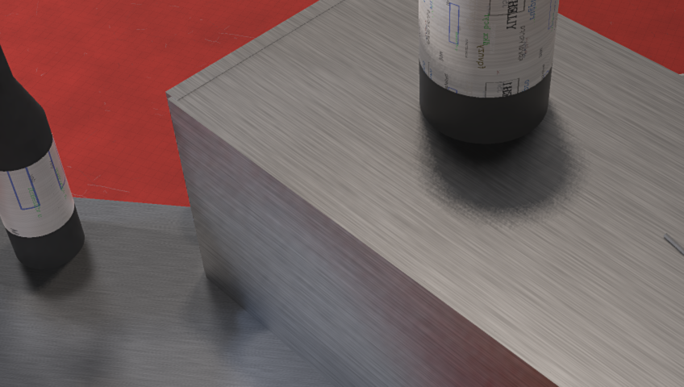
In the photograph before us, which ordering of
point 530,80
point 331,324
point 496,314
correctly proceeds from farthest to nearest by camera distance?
1. point 331,324
2. point 530,80
3. point 496,314

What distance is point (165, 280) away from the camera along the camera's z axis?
91.9 centimetres

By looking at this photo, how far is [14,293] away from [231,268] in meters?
0.20

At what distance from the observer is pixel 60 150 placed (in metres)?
1.04

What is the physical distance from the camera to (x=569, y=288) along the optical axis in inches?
25.22

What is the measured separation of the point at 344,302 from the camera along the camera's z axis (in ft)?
2.43

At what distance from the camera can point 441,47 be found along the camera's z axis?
0.69 m

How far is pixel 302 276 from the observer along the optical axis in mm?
770

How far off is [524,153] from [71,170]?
47.5cm

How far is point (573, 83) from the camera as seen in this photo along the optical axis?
30.27 inches

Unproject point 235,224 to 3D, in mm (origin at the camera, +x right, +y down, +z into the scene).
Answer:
(-78, 23, 811)

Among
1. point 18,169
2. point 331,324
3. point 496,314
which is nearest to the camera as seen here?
point 496,314

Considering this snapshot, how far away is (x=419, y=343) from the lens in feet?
2.26

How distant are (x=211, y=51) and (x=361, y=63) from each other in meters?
0.37

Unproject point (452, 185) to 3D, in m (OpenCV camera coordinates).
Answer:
(0.071, -0.005, 0.705)

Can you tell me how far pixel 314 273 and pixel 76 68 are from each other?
0.49m

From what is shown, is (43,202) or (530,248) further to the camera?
(43,202)

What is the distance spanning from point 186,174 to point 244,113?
91 millimetres

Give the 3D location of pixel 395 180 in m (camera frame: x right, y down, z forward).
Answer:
(0.034, -0.009, 0.711)

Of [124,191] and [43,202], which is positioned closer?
[43,202]

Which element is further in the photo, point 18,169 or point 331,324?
point 18,169

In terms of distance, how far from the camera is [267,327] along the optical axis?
874mm

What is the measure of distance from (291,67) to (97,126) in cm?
33.1
